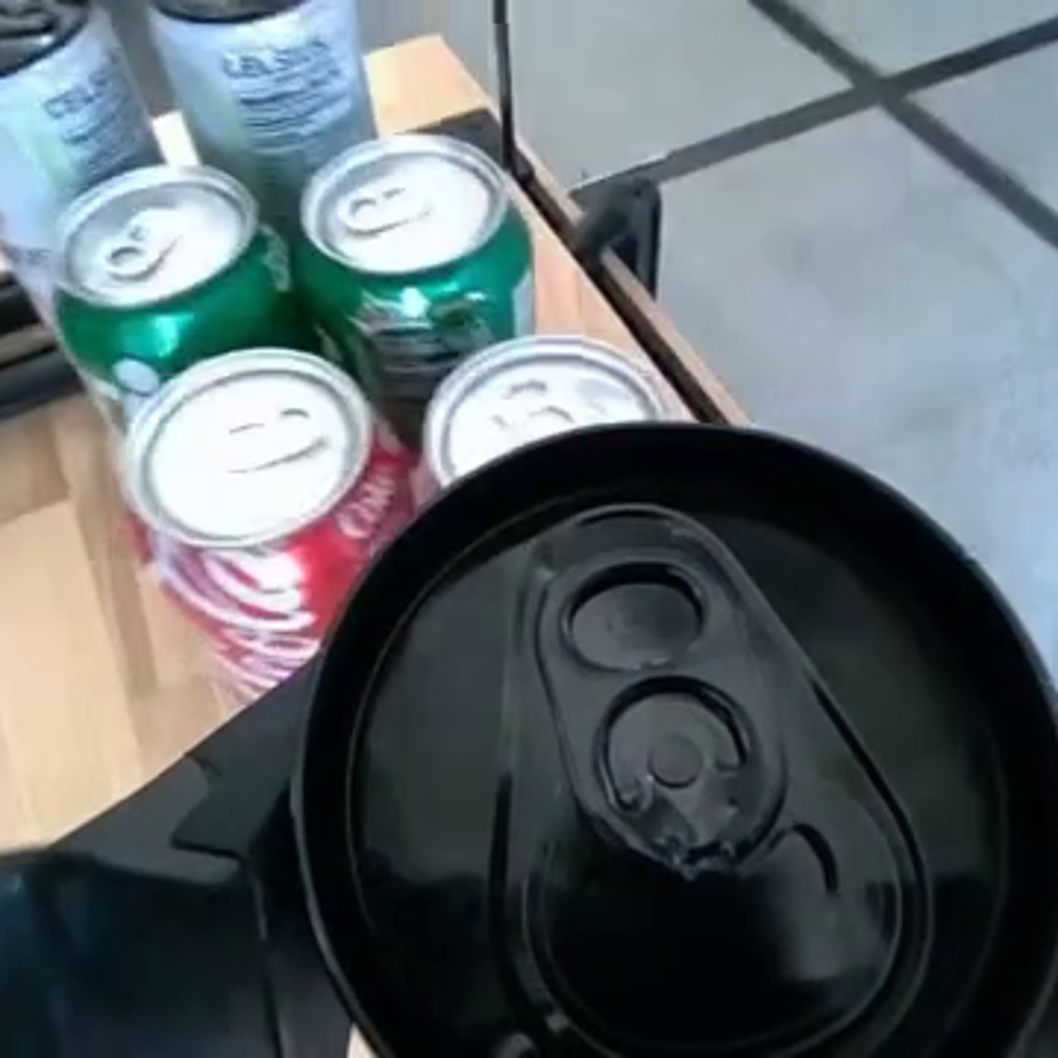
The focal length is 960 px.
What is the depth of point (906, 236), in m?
1.815
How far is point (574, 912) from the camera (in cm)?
7.2
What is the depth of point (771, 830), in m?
0.072
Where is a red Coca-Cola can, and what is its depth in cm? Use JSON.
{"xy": [263, 456], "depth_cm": 21.1}
